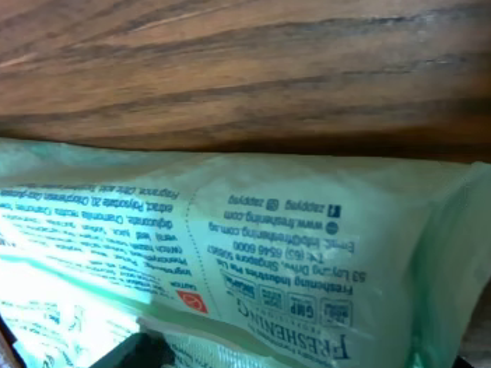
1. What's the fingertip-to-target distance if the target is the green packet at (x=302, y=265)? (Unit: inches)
roughly 1.4in
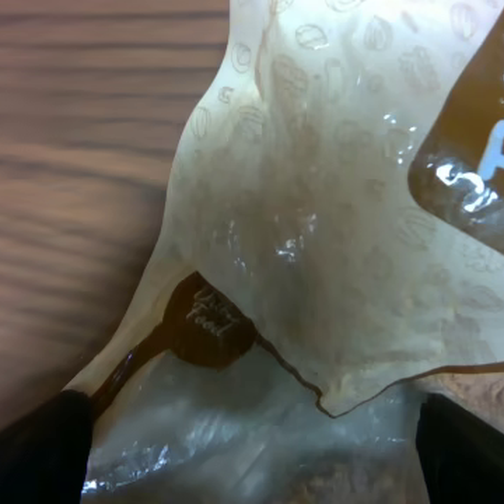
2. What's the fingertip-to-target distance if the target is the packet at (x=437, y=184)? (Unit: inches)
roughly 2.6in
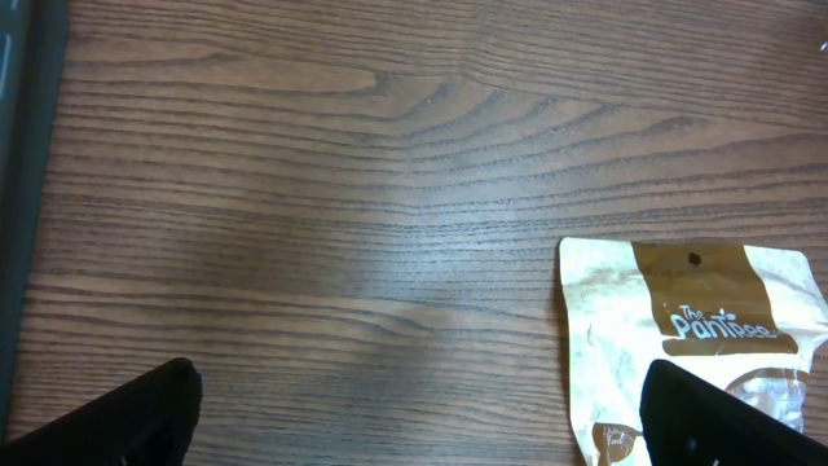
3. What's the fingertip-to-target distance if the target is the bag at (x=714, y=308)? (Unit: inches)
roughly 8.2in
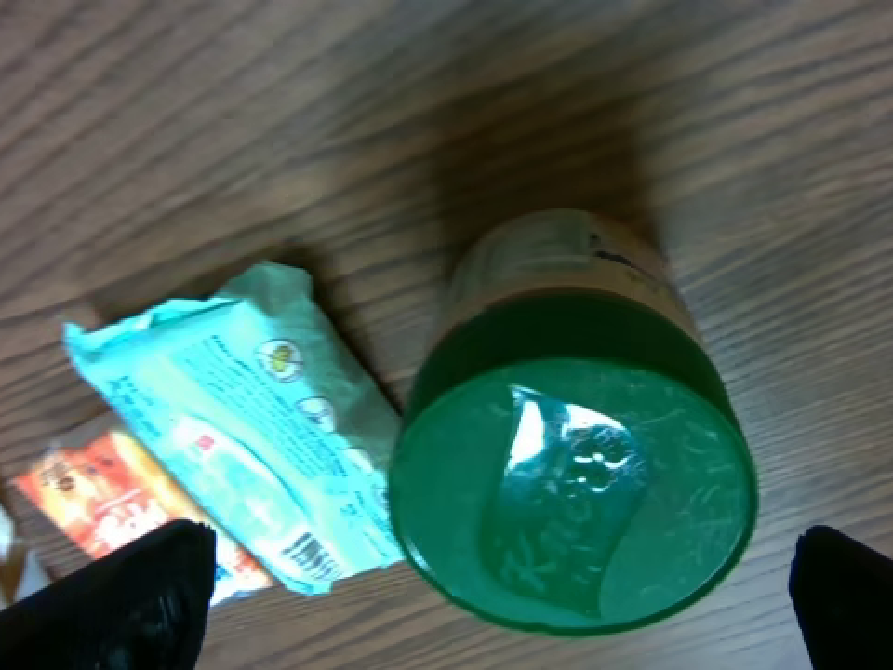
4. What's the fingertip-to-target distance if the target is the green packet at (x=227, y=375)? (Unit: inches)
roughly 4.1in
